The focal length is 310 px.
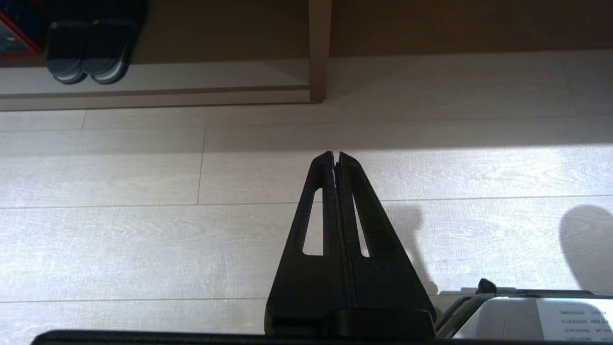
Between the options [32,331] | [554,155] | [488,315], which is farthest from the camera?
[554,155]

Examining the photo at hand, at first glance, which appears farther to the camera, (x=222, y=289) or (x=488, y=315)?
(x=222, y=289)

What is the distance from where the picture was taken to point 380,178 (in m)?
0.702

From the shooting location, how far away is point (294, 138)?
73.8 centimetres

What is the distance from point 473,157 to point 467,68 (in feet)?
0.799

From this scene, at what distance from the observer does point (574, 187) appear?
26.88 inches

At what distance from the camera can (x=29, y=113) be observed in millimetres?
778

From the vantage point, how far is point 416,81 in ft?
2.554

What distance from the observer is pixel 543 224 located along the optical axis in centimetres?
65.9

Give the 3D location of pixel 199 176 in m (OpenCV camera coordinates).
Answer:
(-0.249, 0.003, 0.714)

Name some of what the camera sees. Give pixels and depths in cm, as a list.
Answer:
- shoe shelf [201,79]: 71.2 cm

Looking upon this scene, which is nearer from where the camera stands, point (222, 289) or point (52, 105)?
point (222, 289)

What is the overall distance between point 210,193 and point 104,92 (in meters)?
0.342

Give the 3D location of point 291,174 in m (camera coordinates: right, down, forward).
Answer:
(-0.038, -0.001, 0.710)

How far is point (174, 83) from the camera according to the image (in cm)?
71.0

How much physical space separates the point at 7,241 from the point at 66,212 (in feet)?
0.430

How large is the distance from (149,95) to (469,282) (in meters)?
0.808

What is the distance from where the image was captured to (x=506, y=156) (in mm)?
710
